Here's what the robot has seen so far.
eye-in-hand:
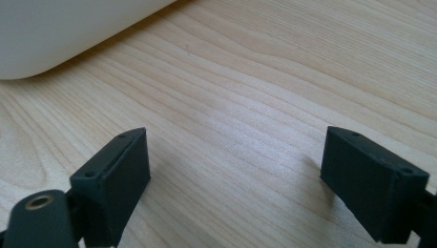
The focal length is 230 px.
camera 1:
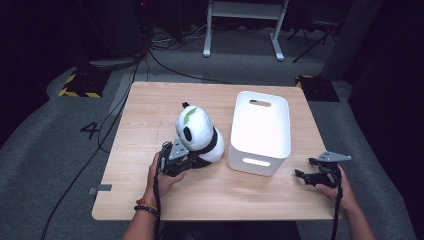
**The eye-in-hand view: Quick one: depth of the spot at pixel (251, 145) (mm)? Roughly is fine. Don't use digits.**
One hundred ten millimetres.

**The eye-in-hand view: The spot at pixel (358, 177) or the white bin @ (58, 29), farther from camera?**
The white bin @ (58, 29).

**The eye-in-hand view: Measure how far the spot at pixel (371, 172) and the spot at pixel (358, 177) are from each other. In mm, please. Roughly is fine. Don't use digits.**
Five millimetres.

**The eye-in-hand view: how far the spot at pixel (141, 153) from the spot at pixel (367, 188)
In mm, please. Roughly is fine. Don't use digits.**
Seventy-three millimetres.

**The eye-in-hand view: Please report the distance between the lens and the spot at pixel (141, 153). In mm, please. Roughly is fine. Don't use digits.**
Eighty-one millimetres.

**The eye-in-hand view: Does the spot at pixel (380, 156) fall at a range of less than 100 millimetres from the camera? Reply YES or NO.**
YES.

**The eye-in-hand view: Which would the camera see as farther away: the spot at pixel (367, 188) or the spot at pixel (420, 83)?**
The spot at pixel (420, 83).

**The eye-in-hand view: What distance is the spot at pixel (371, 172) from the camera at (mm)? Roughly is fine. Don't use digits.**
Sixty-five millimetres.

